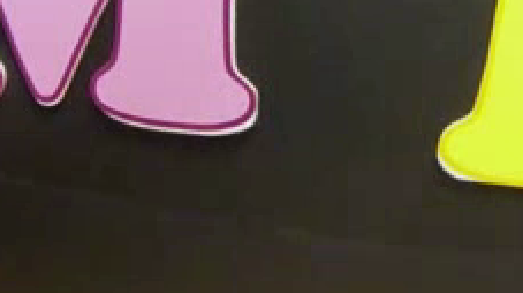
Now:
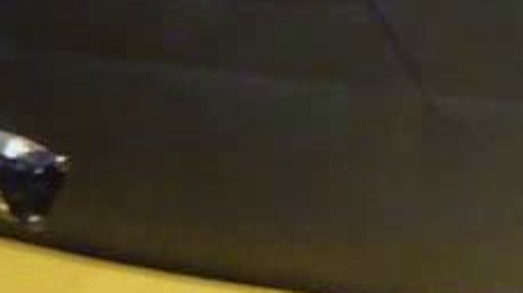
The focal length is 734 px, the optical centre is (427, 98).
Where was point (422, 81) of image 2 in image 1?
[269, 218]
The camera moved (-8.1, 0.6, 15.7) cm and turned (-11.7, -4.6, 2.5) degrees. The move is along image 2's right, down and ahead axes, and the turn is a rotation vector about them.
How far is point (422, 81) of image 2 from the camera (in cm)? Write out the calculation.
Same point in image 1: (269, 218)
Lens distortion: too large to triangulate
Depth by eye ≈ 49.1 cm
